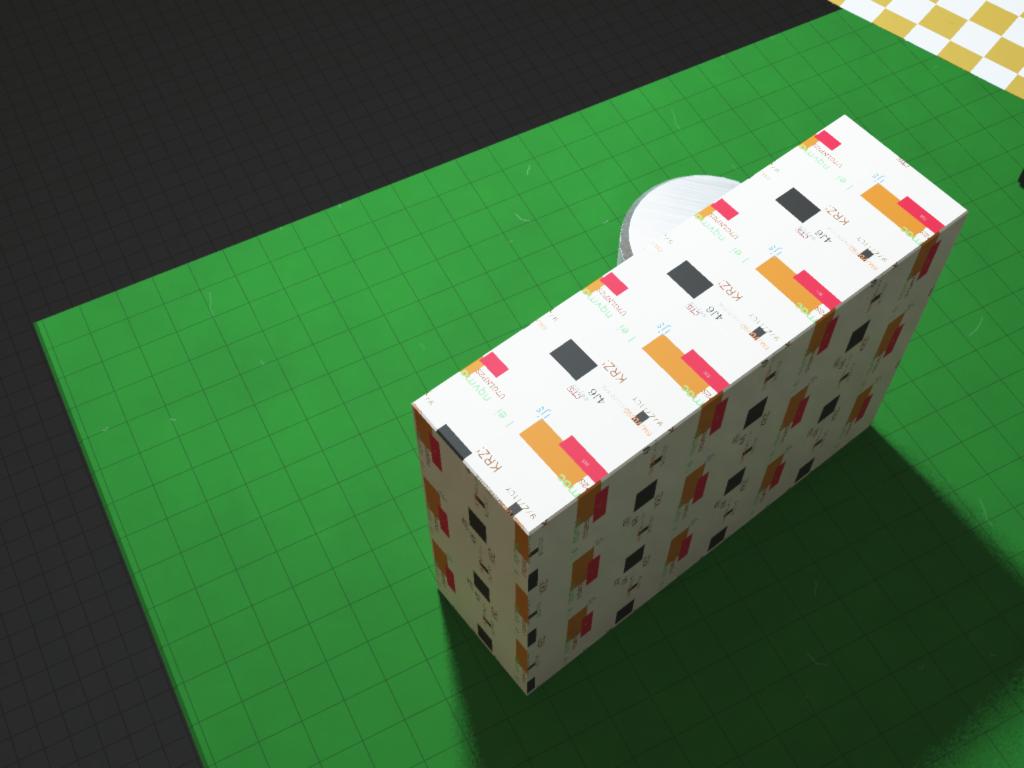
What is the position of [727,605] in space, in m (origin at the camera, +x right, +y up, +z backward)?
(0.094, -0.097, -0.562)

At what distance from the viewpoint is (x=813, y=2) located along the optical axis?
2021 mm

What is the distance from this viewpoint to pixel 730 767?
20.67 inches

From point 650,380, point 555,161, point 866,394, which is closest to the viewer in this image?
point 650,380

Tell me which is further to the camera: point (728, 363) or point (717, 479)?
point (717, 479)

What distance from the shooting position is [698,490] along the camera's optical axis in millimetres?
496

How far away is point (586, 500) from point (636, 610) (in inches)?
6.17

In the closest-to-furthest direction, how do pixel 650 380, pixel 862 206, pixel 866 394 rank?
pixel 650 380
pixel 862 206
pixel 866 394

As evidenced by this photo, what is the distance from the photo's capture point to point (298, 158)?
6.089 ft

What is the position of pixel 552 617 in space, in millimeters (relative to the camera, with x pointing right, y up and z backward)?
(15, -88, -486)

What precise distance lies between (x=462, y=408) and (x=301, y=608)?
17.6 centimetres

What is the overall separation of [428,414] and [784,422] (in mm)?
157

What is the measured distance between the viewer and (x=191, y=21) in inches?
79.03

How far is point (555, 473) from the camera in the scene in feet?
1.37

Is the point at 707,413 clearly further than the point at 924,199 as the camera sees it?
No

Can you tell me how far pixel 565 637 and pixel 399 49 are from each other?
159.1 centimetres

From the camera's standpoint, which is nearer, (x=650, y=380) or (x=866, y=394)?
(x=650, y=380)

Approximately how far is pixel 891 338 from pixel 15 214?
155.1 cm

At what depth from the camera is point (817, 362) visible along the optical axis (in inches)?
18.99

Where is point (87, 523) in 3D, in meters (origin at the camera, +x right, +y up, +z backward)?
(-0.512, -0.168, -1.550)

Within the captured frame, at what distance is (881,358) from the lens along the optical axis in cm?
53.8

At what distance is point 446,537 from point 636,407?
10.9cm

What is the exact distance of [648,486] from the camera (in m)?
0.45
